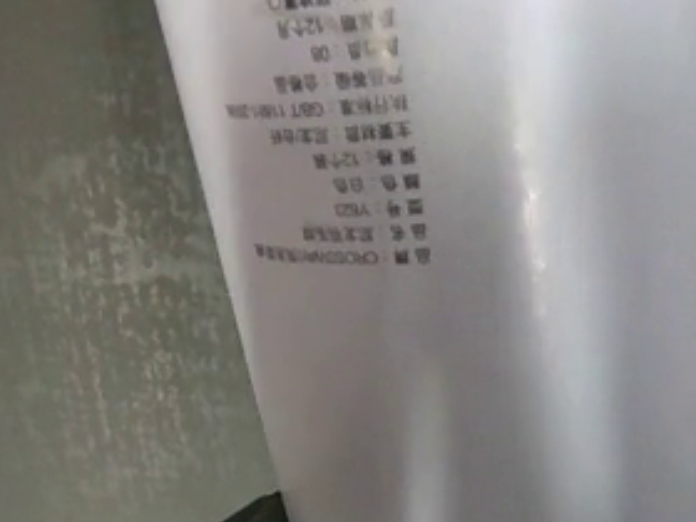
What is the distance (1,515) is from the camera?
0.637ft

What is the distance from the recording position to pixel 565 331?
0.10m

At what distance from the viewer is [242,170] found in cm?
10.8

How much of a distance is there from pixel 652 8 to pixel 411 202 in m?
0.03

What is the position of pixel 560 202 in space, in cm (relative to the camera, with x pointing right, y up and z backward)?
(2.1, 0.6, -9.6)

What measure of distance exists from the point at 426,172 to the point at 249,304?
1.21 inches

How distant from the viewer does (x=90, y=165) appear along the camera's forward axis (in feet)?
0.56

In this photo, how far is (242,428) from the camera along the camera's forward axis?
18.1cm

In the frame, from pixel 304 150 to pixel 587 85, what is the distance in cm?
2.9

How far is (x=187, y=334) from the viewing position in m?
0.18

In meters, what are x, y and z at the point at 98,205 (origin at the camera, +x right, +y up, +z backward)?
(-0.040, 0.008, -0.171)

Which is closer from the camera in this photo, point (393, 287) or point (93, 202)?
point (393, 287)

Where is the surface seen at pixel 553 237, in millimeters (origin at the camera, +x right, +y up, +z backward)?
(21, 2, -97)

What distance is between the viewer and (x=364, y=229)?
0.332 feet

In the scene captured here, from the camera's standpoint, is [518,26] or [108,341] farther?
[108,341]

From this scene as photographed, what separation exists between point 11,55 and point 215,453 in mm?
74

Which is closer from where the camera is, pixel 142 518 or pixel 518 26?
pixel 518 26

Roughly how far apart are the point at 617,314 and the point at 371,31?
38 mm

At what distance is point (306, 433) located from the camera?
116mm

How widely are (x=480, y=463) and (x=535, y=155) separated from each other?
1.34 inches

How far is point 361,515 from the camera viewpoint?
0.11 metres
